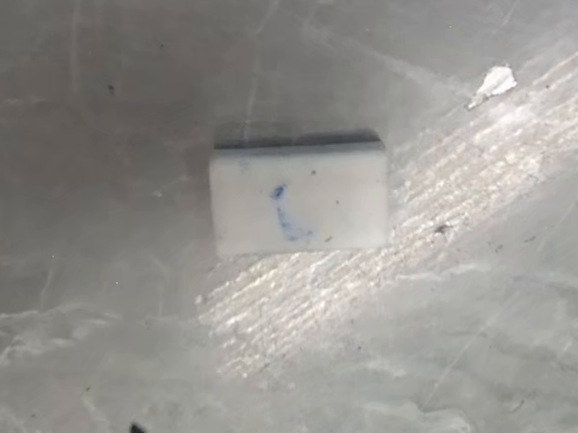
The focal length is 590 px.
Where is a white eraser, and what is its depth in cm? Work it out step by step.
Location: (293, 200)
Opposite edges: (211, 203), (388, 193)
Span in pixels = sqrt((388 - 211)**2 + (203 - 193)**2) = 177 px
Physical span ~ 4.3 cm
Depth = focal length * physical span / span in pixels = 590 * 4.3 / 177 = 14.3 cm
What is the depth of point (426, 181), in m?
0.157
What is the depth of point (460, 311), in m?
0.167
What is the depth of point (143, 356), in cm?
16.2
